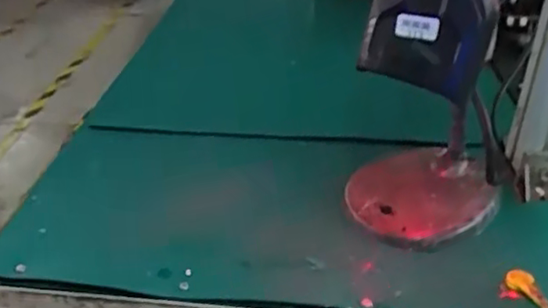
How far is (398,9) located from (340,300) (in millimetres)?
193

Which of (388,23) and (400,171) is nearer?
(388,23)

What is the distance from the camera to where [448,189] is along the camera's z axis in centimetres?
50.3

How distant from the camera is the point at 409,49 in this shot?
379mm

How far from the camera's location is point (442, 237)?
46.6 cm

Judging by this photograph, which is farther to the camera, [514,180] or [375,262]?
[514,180]

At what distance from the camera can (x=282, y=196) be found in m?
0.537

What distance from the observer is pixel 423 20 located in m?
0.371

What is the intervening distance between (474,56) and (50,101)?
1.991 meters

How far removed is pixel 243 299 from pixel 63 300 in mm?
130

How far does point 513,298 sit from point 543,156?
0.151m

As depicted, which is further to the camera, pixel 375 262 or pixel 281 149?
pixel 281 149

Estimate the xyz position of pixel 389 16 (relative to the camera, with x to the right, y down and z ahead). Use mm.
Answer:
(71, -85, 382)

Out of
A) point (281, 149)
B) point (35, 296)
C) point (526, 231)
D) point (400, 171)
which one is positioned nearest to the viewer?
point (35, 296)

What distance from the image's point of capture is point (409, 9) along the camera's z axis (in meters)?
0.374

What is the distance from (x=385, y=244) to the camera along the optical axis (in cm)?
47.0

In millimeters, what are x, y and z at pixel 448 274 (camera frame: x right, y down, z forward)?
(122, 84, 441)

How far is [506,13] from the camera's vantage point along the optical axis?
0.848 metres

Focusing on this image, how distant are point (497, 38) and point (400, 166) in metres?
0.330

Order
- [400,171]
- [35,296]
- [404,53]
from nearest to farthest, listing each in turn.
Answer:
1. [404,53]
2. [35,296]
3. [400,171]

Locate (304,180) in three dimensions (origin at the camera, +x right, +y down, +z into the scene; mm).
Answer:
(27, 24, 555)

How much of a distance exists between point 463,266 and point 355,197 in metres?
0.101

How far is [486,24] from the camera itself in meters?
0.372
